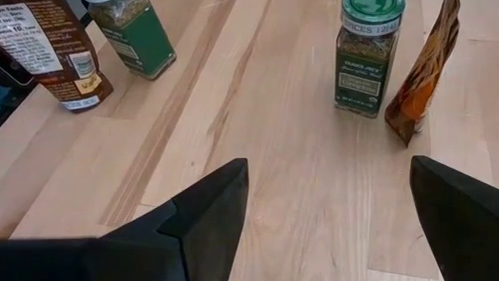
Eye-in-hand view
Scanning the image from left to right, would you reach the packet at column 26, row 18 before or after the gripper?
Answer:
before
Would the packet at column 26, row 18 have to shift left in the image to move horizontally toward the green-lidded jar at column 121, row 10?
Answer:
no
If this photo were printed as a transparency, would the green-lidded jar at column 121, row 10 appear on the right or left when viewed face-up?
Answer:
left
